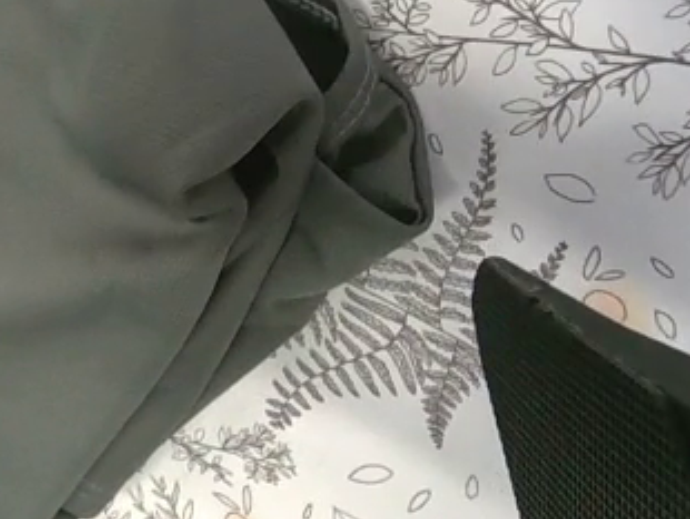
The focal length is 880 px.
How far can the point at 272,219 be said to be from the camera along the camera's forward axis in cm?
18.8

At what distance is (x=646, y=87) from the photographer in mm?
176

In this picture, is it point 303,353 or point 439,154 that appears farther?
point 303,353

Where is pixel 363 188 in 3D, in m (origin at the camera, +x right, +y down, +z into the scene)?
(0.004, -0.016, 0.194)

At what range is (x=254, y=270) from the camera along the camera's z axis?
0.637 feet

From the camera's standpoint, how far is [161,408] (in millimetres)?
225

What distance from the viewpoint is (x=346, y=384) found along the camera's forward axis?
0.226 m

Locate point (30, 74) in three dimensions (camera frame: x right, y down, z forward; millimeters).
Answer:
(-76, -44, 201)

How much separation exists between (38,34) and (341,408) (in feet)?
0.392

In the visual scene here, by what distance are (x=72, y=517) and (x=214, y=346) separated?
0.321ft

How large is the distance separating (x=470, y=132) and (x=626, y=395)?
0.104m

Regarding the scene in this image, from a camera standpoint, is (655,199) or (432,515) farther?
(432,515)

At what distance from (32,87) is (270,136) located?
6.6 centimetres

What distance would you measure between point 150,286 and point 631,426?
4.92 inches

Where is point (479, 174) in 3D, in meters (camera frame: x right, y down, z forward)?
(0.029, -0.019, 0.195)

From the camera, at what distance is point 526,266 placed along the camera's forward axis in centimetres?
19.7

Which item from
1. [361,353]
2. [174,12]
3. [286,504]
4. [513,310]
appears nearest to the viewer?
[513,310]

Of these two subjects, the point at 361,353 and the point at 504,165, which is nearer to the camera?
the point at 504,165

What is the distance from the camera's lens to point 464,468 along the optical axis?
0.221 meters

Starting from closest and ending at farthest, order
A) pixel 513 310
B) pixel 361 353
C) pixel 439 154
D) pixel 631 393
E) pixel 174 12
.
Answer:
pixel 631 393
pixel 513 310
pixel 174 12
pixel 439 154
pixel 361 353

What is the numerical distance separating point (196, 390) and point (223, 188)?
0.065 m

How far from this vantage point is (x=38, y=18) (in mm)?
194

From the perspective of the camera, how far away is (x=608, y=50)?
0.176 meters
